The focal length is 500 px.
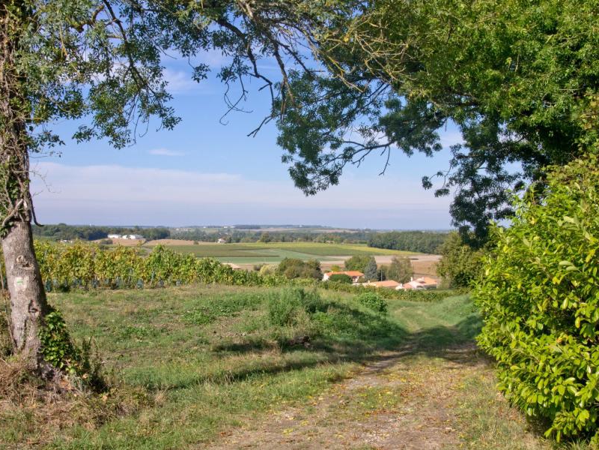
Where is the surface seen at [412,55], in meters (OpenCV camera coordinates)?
(2.02, -3.01, 8.87)

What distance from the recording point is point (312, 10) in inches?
254

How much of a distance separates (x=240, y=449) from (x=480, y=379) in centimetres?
401

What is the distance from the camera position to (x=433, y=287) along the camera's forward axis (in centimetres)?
4900

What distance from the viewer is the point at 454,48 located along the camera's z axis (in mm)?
8271

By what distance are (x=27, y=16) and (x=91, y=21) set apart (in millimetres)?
698

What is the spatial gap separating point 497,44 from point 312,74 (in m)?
3.01

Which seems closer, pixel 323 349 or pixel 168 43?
pixel 168 43

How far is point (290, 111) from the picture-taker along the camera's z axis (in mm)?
9694

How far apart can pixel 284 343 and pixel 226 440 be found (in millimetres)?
5701

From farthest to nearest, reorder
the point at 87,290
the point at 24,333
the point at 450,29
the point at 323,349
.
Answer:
the point at 87,290, the point at 323,349, the point at 450,29, the point at 24,333

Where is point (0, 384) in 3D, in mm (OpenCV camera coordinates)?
(-3135, 1668, 5152)

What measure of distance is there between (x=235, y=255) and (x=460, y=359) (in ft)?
108

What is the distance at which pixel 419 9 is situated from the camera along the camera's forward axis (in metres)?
8.06

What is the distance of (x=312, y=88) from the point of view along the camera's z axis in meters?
10.1

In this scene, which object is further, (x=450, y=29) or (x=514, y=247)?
(x=450, y=29)

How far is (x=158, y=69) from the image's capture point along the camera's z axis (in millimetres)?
8390

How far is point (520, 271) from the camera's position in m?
4.45

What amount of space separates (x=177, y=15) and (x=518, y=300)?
5.77 m

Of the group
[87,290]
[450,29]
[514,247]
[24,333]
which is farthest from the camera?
[87,290]

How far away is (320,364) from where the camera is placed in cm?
856

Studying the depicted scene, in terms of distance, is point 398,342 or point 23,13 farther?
point 398,342

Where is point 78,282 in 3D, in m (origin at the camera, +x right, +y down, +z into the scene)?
(-10.27, 2.66, 22.88)
